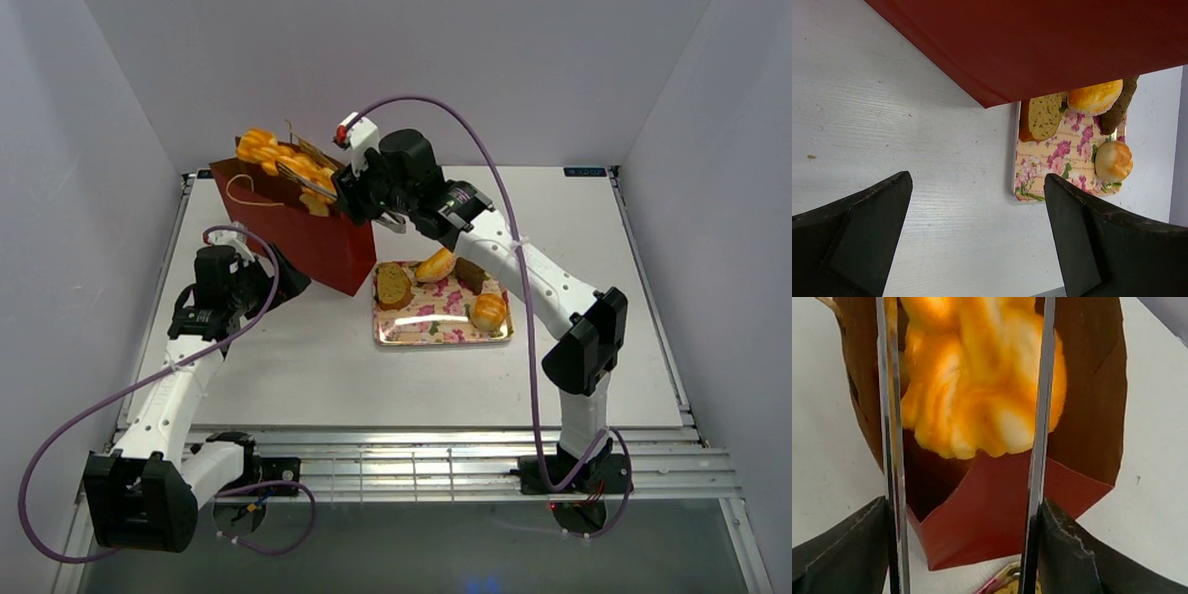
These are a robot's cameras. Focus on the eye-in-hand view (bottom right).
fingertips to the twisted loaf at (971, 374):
0.049 meters
